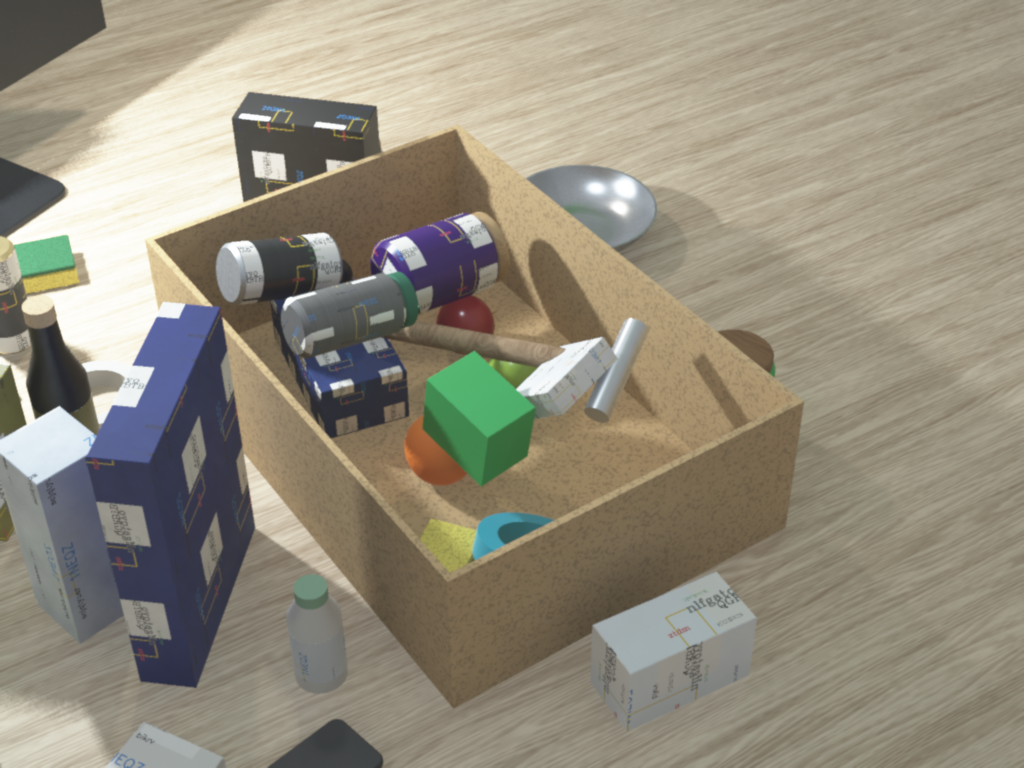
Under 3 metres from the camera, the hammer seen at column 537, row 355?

Yes.

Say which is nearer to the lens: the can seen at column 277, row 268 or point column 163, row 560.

point column 163, row 560

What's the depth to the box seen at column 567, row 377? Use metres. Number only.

1.58

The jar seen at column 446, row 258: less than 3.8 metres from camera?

Yes.

